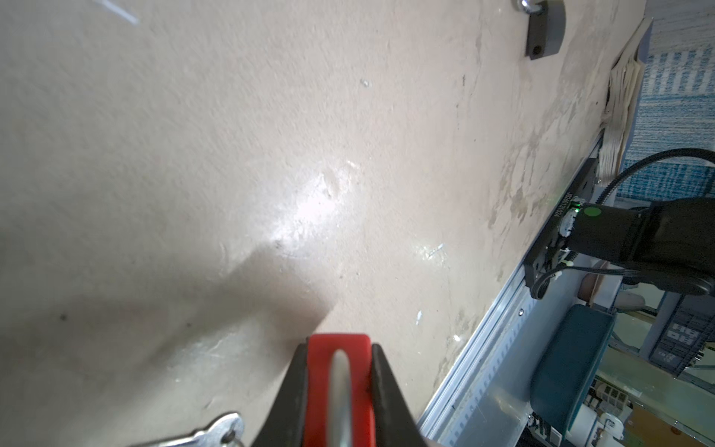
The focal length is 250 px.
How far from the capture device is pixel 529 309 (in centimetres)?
36.1

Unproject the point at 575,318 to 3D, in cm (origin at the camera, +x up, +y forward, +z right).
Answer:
(-20.0, 52.2, 48.5)

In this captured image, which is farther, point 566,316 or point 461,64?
point 566,316

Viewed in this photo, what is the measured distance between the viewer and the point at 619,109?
1.115 ft

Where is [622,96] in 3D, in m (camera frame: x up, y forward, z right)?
(0.147, 0.330, 0.369)

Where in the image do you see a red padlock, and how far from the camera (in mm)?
(317, 371), 77 mm

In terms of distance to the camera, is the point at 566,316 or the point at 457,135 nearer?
the point at 457,135

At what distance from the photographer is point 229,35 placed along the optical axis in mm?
77

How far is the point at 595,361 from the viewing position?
454 mm

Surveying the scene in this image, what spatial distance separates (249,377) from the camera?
0.112 m

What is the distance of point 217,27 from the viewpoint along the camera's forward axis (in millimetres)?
74

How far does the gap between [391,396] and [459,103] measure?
0.149 meters

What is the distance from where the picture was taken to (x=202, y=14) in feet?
0.235

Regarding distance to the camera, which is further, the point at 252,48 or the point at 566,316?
the point at 566,316

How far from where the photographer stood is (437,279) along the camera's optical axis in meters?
0.188

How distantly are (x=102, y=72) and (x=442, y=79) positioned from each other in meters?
0.141

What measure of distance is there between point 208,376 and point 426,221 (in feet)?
0.447

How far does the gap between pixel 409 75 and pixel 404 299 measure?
126 millimetres
